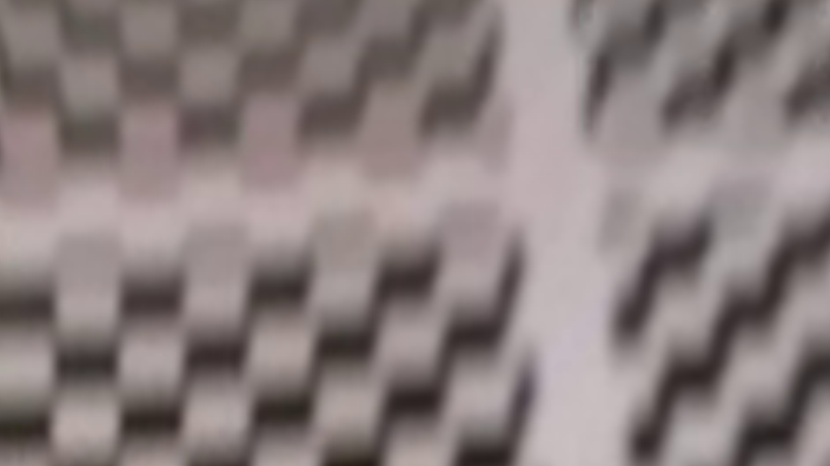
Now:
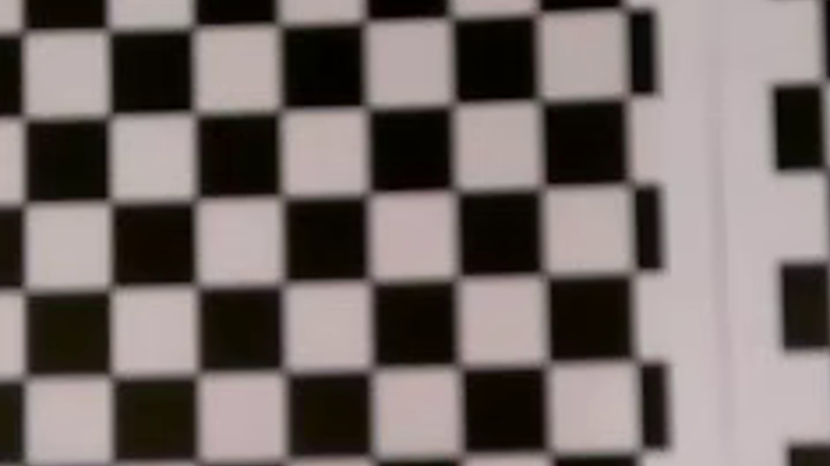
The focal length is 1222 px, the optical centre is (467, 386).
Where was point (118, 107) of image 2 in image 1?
out of view
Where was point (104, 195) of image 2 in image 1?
out of view
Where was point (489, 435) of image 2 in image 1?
out of view
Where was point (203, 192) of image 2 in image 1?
out of view
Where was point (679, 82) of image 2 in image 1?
out of view
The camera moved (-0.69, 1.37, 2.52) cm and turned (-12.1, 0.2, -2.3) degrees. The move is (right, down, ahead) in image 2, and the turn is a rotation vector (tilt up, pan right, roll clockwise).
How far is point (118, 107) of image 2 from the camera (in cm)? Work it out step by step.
Same point in image 1: out of view, so can't triangulate
Depth ≈ 10.4 cm
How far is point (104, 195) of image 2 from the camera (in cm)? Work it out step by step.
Same point in image 1: out of view, so can't triangulate
Depth ≈ 10.3 cm
